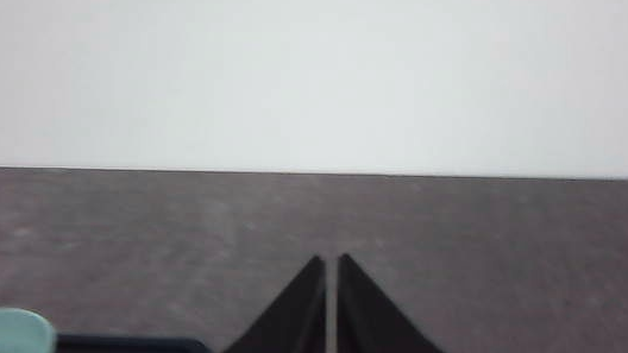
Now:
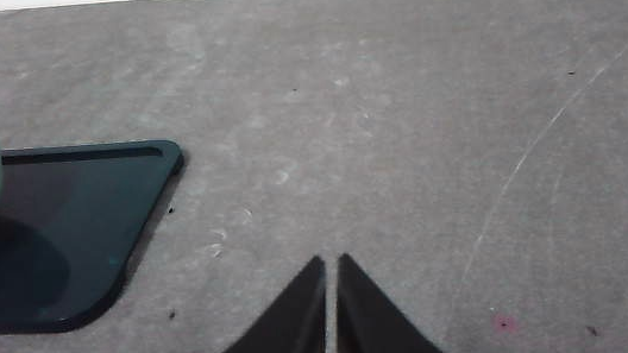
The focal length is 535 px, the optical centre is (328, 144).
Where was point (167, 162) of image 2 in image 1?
out of view
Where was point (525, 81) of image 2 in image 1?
[525, 307]
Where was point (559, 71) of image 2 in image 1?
[557, 299]
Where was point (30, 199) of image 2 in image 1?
out of view
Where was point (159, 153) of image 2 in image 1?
out of view
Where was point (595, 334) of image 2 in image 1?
out of view
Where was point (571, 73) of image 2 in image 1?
[567, 302]
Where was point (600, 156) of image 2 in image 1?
out of view
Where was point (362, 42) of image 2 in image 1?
[378, 242]
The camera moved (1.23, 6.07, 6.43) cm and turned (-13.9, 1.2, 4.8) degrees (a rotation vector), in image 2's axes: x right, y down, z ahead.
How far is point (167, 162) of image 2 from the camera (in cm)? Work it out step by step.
Same point in image 1: out of view, so can't triangulate
Depth ~ 37.3 cm
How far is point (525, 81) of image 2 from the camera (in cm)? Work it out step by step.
Same point in image 1: (525, 307)
Lens distortion: small
Corrected for the turn = (525, 307) rotated by (13.9, -1.2, -4.8) degrees = (512, 156)
Parallax in y = 156 - 81 = 75 px
Pixels from centre = 156 - 144 = 12 px
Depth = (focal length * move down - pixels from centre * move ahead) / parallax = (535 * 6.07 - 12 * 6.43) / 75 = (3247.45 - 77.16) / 75 = 3170.29 / 75 = 42.3 cm
